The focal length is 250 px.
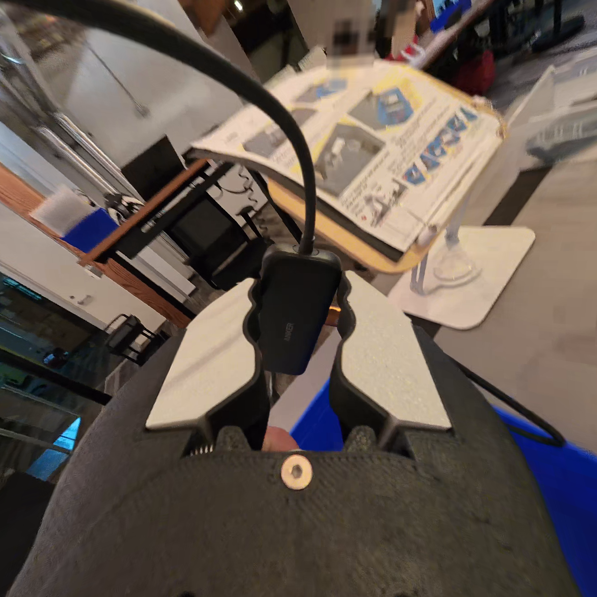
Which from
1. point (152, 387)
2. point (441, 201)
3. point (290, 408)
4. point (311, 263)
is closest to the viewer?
point (152, 387)

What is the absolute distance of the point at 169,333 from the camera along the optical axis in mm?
3226

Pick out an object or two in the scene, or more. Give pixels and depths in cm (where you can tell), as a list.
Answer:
- blue bin [555,478]: 22.0 cm
- dark grey USB hub [295,315]: 13.8 cm
- thin black cable [527,413]

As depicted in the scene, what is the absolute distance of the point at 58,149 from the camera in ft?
9.589

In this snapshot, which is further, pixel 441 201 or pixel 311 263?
pixel 441 201

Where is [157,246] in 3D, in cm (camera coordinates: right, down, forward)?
(-208.2, -77.4, 369.8)

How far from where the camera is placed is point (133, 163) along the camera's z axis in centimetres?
126.5

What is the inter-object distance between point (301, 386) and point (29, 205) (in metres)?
2.347

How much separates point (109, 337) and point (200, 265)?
0.864 meters

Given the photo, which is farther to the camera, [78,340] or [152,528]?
[78,340]

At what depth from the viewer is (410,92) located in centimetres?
38.5

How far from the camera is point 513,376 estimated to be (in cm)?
31.3

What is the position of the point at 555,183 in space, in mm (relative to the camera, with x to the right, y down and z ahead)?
(473, -212, 461)

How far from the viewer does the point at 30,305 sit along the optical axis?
3.280 meters

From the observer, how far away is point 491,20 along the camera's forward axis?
9.283 feet

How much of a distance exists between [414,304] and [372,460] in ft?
1.490

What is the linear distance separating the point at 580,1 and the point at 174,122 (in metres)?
5.077

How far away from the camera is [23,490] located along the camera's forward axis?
20.94 inches
